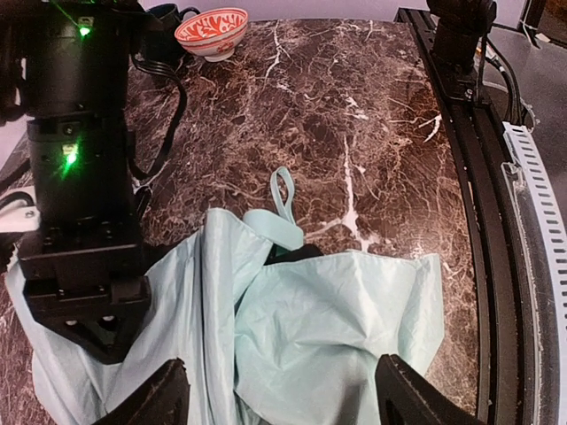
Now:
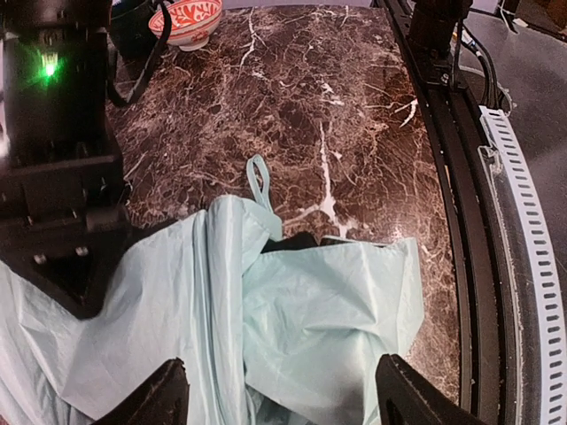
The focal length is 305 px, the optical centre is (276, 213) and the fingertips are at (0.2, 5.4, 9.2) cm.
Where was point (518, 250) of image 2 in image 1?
[540, 268]
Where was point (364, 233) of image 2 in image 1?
[386, 248]
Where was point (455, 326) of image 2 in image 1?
[475, 345]
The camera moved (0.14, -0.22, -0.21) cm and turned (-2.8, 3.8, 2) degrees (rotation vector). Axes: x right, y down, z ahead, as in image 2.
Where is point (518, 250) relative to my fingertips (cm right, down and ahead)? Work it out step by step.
Same point in image 1: (540, 268)
Lens distortion: too large to triangulate
Depth ≈ 22.2 cm
Right of the camera ≈ 22.9 cm
Down from the camera ≈ 3.4 cm
From the fingertips = (right, down, depth) − fingertips = (22.9, 3.4, 22.2) − (0.2, 5.4, 9.2) = (22.7, -2.0, 13.0) cm
Between the fingers? no
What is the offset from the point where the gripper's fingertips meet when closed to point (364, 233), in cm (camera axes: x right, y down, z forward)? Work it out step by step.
Same point in image 1: (386, 248)
Lens distortion: small
Corrected for the turn = (386, 248) rotated by (2.8, -3.8, -2) degrees = (364, 229)
Disparity in y = 229 − 233 = -4 px, too small to triangulate
Depth ≈ 25.0 cm
Right of the camera ≈ 7.5 cm
Down from the camera ≈ 1.7 cm
From the fingertips = (right, down, depth) − fingertips = (7.5, 1.7, 25.0) − (0.2, 5.4, 9.2) = (7.3, -3.7, 15.8) cm
Between the fingers? no
